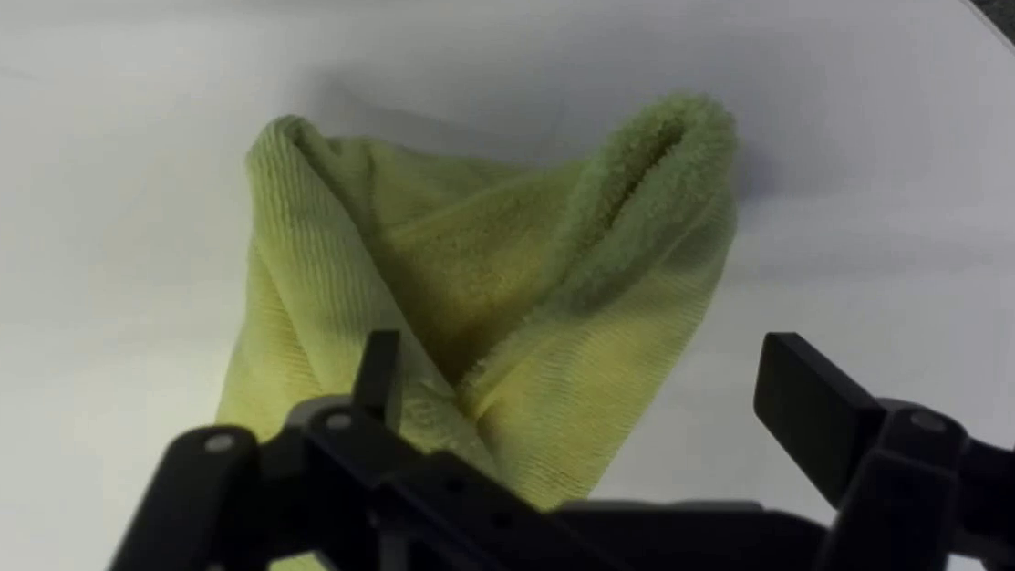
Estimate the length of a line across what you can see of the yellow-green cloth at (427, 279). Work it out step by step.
Physical span ≈ 13.2 cm
Opposite edges: (249, 260), (704, 310)
Span in pixels = √((704 − 249)² + (310 − 260)²) = 458 px
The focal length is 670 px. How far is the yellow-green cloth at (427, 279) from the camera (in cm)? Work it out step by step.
Depth = focal length × physical span ÷ span in pixels = 670 × 13.2 ÷ 458 = 19.3 cm
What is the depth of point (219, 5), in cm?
21.2
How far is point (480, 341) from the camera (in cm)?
19.8
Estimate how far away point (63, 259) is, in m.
0.229
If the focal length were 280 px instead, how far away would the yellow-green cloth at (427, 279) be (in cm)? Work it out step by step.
Depth = focal length × physical span ÷ span in pixels = 280 × 13.2 ÷ 458 = 8.1 cm
